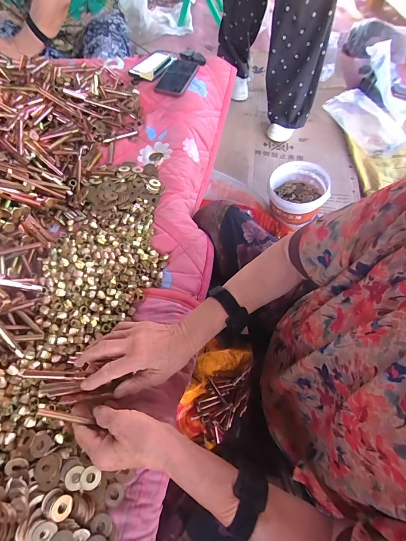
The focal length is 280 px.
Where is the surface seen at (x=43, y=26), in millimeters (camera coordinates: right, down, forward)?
(-494, -753, 869)

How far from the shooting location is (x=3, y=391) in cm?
37.5

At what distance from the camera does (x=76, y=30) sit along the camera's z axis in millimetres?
1051

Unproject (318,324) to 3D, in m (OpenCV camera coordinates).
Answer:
(0.145, 0.068, 0.353)

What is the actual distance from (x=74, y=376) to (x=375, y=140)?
1.638 metres

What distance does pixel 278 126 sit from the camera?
1386 millimetres

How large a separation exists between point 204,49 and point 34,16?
5.513 feet

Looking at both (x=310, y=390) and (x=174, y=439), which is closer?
(x=174, y=439)

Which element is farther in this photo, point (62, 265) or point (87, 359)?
point (62, 265)

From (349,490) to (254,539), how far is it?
0.107 metres

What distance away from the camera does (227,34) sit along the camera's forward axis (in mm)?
1442

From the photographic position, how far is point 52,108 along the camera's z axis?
2.187 feet

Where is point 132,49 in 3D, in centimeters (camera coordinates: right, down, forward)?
(-28.2, -88.3, 112.6)

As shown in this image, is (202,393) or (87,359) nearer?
(87,359)

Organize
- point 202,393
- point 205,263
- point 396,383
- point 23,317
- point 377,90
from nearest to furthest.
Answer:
point 396,383
point 23,317
point 205,263
point 202,393
point 377,90

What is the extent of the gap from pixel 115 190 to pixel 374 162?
4.270 ft

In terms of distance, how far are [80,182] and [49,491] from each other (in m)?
0.519

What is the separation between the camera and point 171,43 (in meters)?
2.114

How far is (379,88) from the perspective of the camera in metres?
1.424

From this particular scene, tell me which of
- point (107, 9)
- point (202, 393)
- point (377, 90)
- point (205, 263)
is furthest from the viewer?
point (377, 90)

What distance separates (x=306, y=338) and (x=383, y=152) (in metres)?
1.390

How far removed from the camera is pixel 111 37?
1.002 m

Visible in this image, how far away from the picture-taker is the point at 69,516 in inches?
12.99
